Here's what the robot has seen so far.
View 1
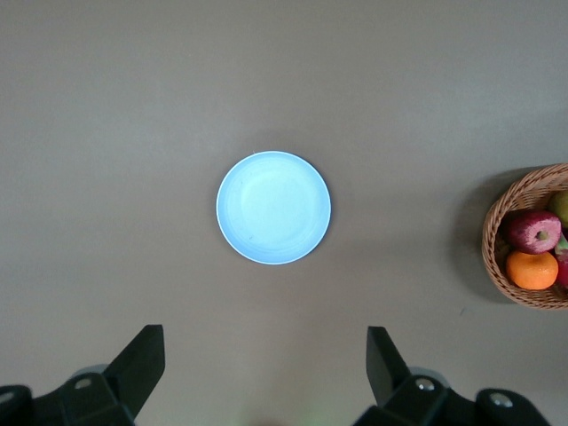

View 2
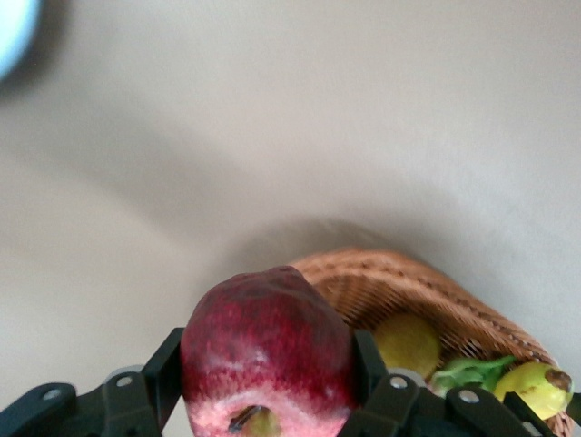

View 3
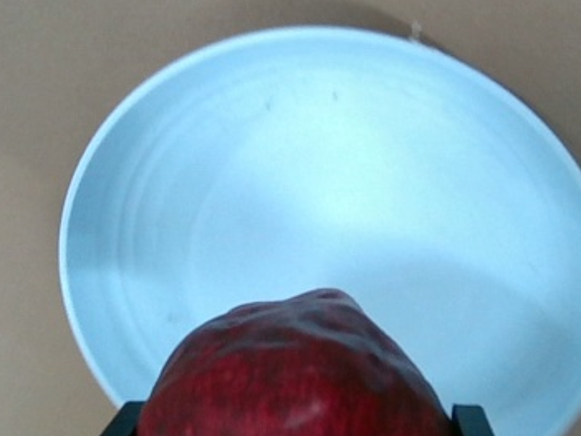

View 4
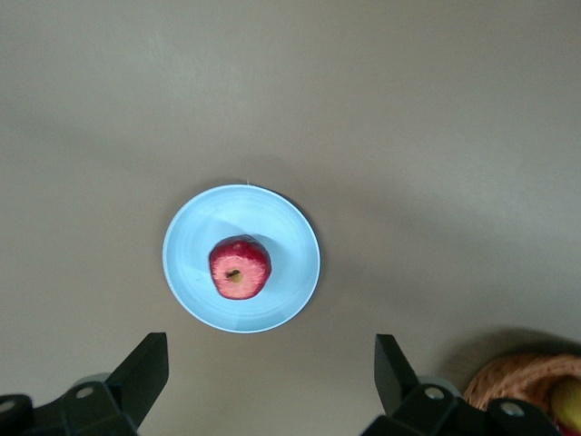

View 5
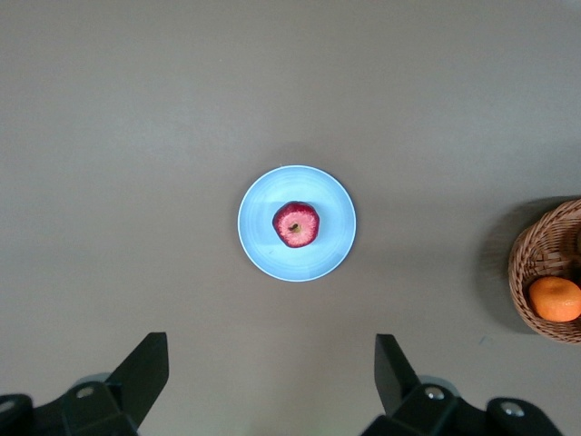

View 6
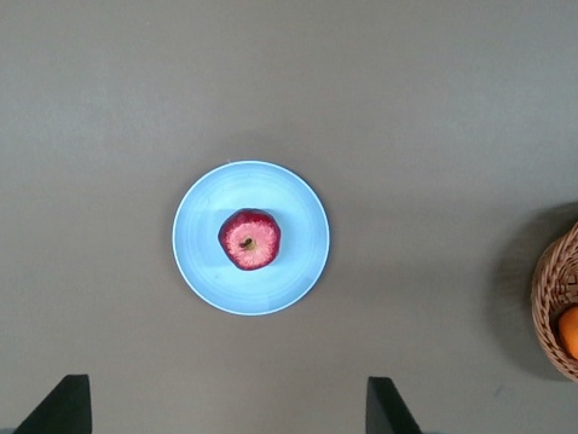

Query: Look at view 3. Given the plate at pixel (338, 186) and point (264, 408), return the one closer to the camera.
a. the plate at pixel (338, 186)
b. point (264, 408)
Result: b.
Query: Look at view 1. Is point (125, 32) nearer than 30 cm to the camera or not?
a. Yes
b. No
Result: b.
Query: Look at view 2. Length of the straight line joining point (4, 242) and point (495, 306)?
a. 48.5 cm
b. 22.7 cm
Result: a.
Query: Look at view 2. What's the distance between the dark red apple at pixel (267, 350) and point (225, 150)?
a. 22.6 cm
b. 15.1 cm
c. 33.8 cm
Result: a.
